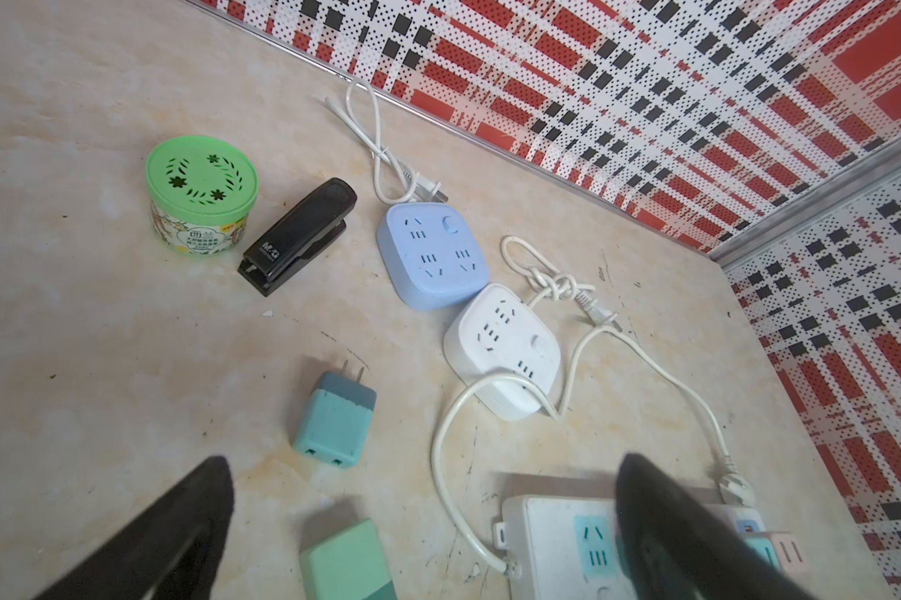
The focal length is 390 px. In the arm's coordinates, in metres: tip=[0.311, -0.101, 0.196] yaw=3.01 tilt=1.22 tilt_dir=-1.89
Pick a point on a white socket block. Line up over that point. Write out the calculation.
White socket block: at (499, 336)
Going straight down, the gripper lands at: (271, 560)
Error right in the picture ≈ 0.157 m
Error up in the picture ≈ 0.155 m
Picture right, in the arm's axes = (cos(yaw), sin(yaw)) = (cos(3.01), sin(3.01)) = (-0.991, 0.131)
Picture up, in the arm's axes = (-sin(yaw), cos(yaw)) = (-0.131, -0.991)
Move = error right × picture right + error up × picture up = 0.157 × (-0.991, 0.131) + 0.155 × (-0.131, -0.991) = (-0.176, -0.133) m
Goal = tip + move = (0.311, -0.101) + (-0.176, -0.133) = (0.135, -0.234) m
Length of the move = √((-0.176)² + (-0.133)²) = 0.221 m
Lined up before moving (within 0.02 m)? 0.221 ≥ 0.02, so no
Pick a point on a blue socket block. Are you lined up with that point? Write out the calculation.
Blue socket block: at (340, 406)
Going straight down, the gripper lands at: (271, 560)
Error right in the picture ≈ 0.021 m
Error up in the picture ≈ 0.074 m
Picture right, in the arm's axes = (cos(yaw), sin(yaw)) = (cos(3.01), sin(3.01)) = (-0.991, 0.131)
Picture up, in the arm's axes = (-sin(yaw), cos(yaw)) = (-0.131, -0.991)
Move = error right × picture right + error up × picture up = 0.021 × (-0.991, 0.131) + 0.074 × (-0.131, -0.991) = (-0.031, -0.071) m
Goal = tip + move = (0.311, -0.101) + (-0.031, -0.071) = (0.280, -0.172) m
Length of the move = √((-0.031)² + (-0.071)²) = 0.077 m
Lined up (within 0.02 m)? 0.077 ≥ 0.02, so no
